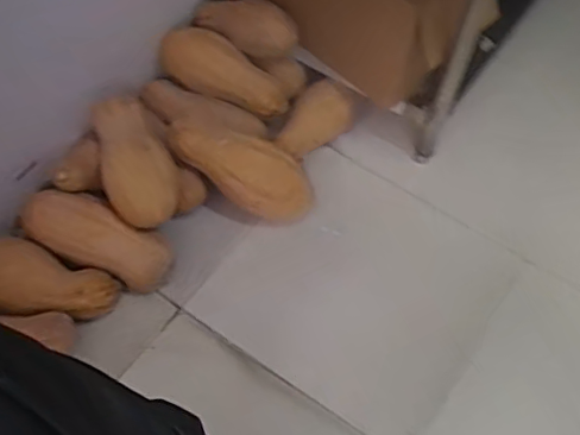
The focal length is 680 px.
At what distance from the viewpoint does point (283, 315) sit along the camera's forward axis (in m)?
1.539

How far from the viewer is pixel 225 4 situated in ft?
5.551

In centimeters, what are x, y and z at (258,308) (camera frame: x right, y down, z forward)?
(-7.2, 20.7, 154.5)

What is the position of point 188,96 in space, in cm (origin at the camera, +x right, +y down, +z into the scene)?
(-25.0, -29.7, 167.6)

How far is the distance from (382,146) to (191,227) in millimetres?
531

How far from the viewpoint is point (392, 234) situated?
1.620 m

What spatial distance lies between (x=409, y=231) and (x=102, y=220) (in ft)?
2.339

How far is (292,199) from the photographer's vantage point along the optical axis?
5.240ft

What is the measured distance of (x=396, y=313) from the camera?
1542 millimetres

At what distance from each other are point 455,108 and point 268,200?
22.02 inches

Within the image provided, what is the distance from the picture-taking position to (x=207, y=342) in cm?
150.5

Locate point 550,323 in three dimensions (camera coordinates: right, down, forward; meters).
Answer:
(0.588, 0.240, 1.509)

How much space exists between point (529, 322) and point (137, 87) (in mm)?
1117

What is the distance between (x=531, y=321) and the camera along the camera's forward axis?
151.3 centimetres

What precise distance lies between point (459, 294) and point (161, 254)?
689 millimetres

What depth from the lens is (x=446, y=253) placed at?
1617mm

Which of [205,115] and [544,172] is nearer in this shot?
[205,115]

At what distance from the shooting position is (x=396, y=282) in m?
1.571

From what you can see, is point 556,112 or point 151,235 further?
point 556,112

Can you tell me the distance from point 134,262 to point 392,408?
640 millimetres

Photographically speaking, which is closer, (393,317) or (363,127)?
(393,317)
